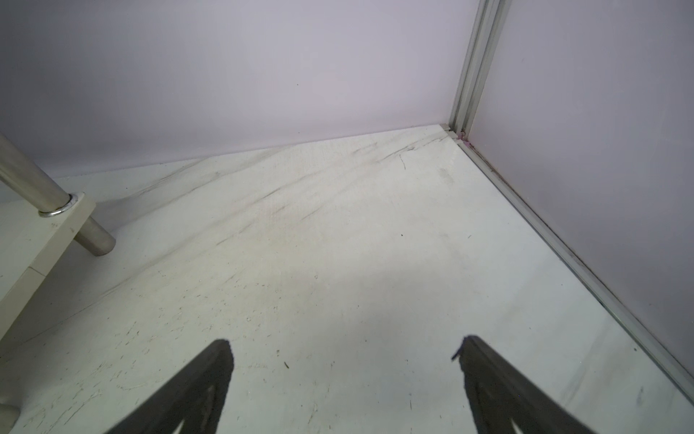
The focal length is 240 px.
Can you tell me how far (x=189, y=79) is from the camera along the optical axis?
1.196 ft

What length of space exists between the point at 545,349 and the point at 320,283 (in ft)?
0.673

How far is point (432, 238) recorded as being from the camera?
287 millimetres

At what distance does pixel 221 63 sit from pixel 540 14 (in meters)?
0.418

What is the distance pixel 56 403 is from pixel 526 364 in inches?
14.82

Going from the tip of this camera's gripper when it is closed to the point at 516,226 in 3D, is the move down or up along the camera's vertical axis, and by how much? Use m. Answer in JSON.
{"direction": "up", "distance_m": 0.034}

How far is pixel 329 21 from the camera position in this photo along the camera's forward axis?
35.0 cm

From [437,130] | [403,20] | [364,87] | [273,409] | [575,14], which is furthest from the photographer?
[437,130]

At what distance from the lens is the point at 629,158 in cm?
22.4

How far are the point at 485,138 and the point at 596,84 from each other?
0.548ft

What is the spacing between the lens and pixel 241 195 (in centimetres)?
34.9

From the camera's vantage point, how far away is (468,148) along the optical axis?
0.431m

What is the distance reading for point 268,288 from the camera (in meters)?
0.251

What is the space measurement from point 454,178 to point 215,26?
1.272 ft

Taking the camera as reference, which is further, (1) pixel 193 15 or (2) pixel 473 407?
(1) pixel 193 15

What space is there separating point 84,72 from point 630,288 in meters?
0.701

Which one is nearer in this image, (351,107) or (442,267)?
(442,267)

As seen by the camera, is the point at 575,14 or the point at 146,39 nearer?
the point at 575,14

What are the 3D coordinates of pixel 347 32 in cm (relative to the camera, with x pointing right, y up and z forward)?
(0.7, 24.9, 36.1)

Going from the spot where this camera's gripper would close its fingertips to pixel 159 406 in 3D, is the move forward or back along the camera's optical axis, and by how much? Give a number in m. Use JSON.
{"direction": "back", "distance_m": 0.032}

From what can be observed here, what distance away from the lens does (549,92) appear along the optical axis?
0.938ft

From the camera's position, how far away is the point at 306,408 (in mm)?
183

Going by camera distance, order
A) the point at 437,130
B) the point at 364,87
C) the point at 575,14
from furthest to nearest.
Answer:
the point at 437,130, the point at 364,87, the point at 575,14

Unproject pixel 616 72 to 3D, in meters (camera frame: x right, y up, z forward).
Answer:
(0.251, 0.119, 0.222)

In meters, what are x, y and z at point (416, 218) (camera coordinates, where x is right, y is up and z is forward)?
(0.094, -0.007, 0.309)

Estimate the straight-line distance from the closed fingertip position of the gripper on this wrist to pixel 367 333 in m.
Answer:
0.134

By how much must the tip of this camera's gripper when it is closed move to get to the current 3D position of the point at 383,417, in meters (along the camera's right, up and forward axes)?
(0.029, -0.090, 0.083)
